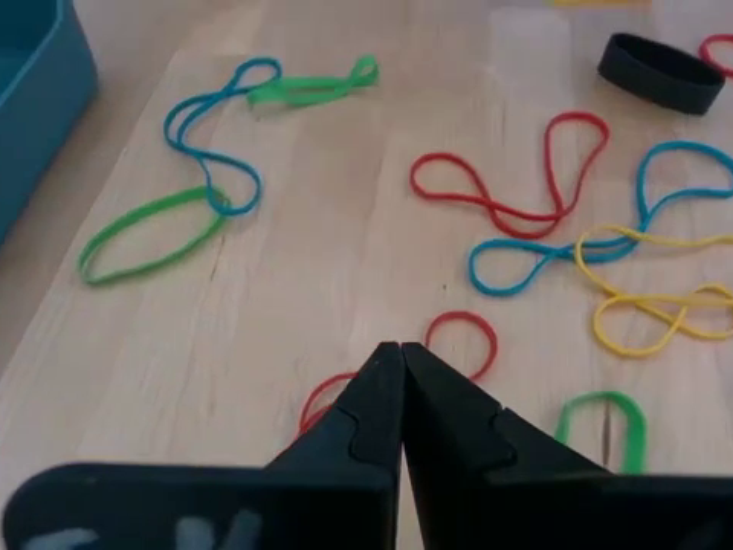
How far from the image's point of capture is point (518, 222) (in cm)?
23.2

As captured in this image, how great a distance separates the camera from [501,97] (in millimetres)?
277

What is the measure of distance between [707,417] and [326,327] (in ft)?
0.477

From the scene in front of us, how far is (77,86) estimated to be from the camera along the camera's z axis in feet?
0.849

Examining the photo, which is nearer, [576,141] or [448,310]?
[448,310]

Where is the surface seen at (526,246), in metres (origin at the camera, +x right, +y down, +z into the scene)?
(0.070, -0.012, 0.223)

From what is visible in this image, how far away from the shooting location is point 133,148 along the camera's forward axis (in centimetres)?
26.3

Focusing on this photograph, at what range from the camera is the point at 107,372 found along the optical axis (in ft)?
0.646

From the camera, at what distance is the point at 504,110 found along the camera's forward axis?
27.2 centimetres

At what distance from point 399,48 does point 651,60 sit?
0.135 metres

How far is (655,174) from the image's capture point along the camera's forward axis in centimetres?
24.6

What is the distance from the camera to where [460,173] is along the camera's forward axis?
248mm

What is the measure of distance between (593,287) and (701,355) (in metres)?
0.046

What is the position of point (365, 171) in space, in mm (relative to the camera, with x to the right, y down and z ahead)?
(-1, -52, 251)

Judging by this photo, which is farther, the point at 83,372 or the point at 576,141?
the point at 576,141

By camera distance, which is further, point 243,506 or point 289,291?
point 289,291

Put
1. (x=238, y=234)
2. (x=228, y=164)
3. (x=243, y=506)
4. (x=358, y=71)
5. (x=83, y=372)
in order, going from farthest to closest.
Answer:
(x=358, y=71)
(x=228, y=164)
(x=238, y=234)
(x=83, y=372)
(x=243, y=506)

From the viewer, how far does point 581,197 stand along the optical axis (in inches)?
9.40

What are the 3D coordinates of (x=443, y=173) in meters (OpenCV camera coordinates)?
(0.038, -0.050, 0.249)

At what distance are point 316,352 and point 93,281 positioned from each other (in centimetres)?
11.0

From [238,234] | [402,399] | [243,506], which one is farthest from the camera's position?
[238,234]

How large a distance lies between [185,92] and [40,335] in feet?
0.527

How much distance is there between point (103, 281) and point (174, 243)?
0.036m
